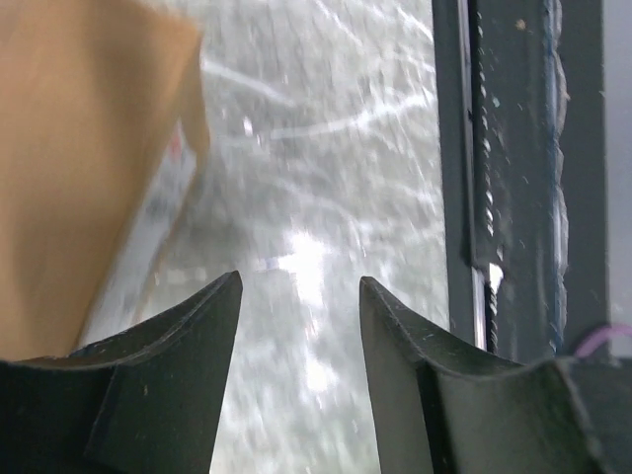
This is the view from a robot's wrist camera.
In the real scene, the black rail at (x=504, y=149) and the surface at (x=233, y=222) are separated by 21 centimeters, point to point.
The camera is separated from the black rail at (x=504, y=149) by 29 centimeters.
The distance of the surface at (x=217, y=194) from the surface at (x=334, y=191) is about 7 centimeters.
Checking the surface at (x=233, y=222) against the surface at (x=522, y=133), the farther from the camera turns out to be the surface at (x=522, y=133).
